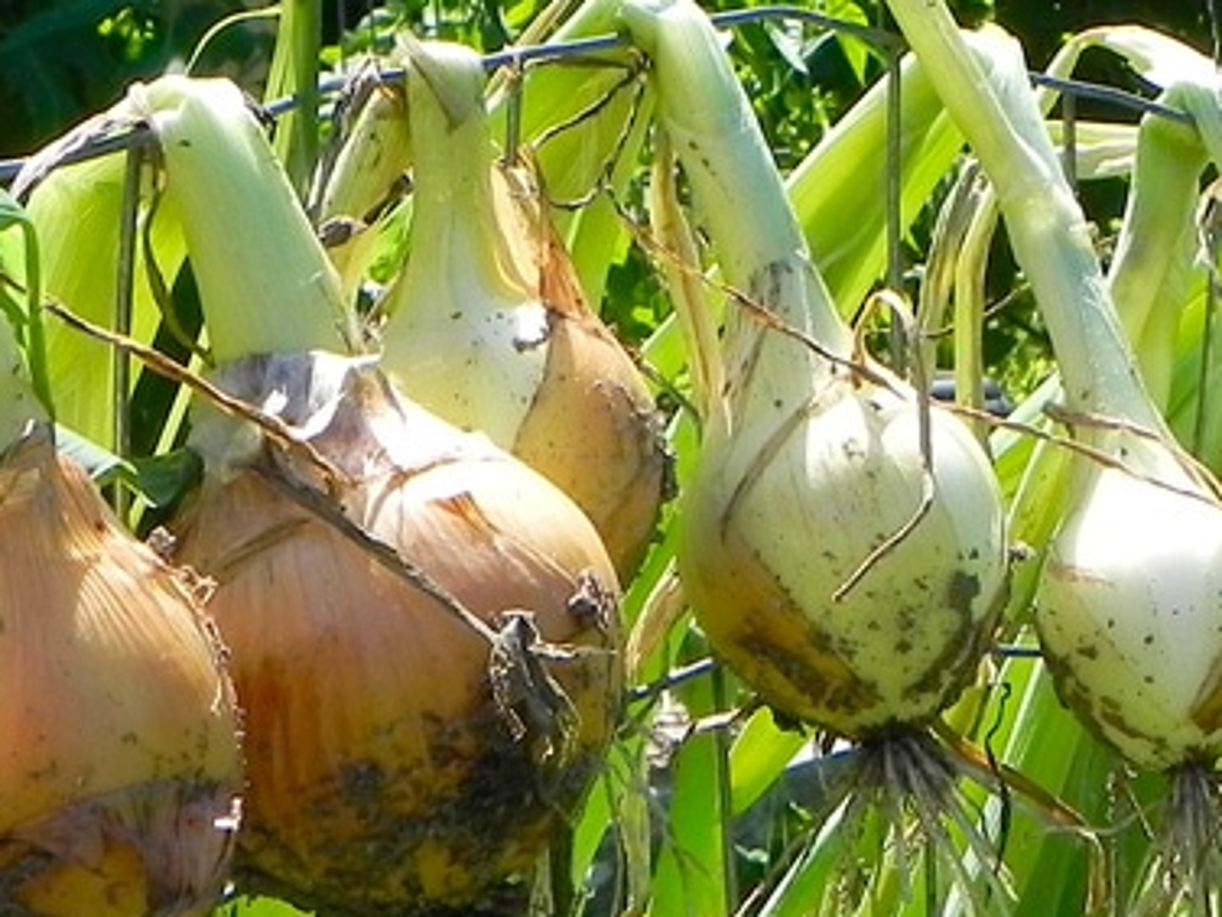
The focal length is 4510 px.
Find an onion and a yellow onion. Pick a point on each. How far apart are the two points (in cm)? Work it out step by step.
Onion: at (372, 573), depth: about 87.7 cm
Yellow onion: at (56, 730), depth: about 82.8 cm
Gap in the image plane: about 6.4 cm
Depth gap = 87.7 - 82.8 = 4.9 cm
Distance = sqrt(gap in the image plane^2 + depth gap^2) = sqrt(6.4^2 + 4.9^2) = 8.1 cm
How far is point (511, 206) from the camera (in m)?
1.03
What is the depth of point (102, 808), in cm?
83.0
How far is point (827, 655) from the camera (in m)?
0.98
